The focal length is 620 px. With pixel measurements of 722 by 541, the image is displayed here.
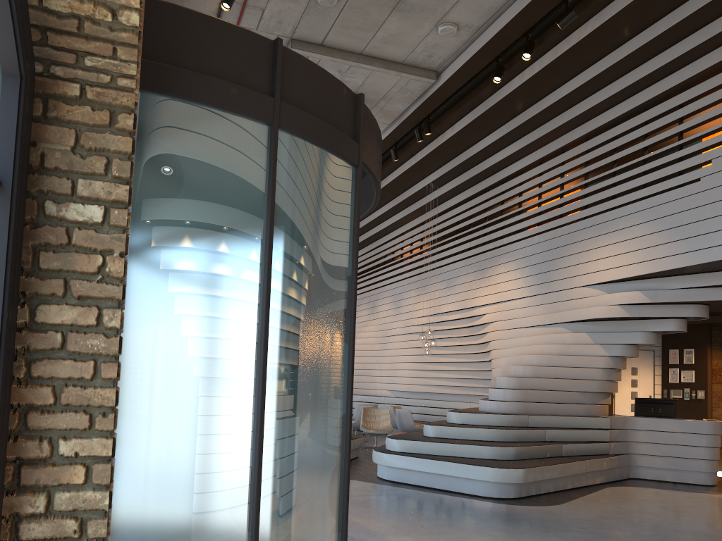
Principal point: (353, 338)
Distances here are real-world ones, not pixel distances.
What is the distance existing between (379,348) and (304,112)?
14302mm

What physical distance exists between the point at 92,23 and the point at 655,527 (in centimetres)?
613

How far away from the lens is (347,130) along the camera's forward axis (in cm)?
315

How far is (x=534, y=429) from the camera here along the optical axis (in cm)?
845

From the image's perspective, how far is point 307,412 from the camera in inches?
112

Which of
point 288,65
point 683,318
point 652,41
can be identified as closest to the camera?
point 288,65

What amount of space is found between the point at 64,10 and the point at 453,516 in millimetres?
5330

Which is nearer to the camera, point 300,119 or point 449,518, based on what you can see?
point 300,119

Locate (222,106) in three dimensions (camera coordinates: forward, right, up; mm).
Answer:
(2560, -541, 955)

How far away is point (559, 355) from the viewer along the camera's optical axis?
957 centimetres

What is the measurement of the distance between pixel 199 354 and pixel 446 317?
11.6 meters

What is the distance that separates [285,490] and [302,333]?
27.6 inches

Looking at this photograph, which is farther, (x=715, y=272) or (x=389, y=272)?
(x=389, y=272)

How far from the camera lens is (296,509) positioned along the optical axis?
2.78 meters

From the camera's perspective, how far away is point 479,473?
7.16 metres

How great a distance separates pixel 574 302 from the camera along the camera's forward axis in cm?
972

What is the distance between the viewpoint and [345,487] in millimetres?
3088

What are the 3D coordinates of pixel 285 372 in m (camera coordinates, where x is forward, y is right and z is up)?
(2.74, -0.30, -0.15)

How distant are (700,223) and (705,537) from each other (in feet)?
13.0

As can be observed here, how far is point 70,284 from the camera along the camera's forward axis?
6.67ft

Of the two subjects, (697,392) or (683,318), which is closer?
(683,318)

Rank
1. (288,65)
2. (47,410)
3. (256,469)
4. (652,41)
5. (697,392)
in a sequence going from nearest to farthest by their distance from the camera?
(47,410) < (256,469) < (288,65) < (652,41) < (697,392)

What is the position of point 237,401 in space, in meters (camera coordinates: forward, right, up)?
(2.57, -0.48, -0.26)
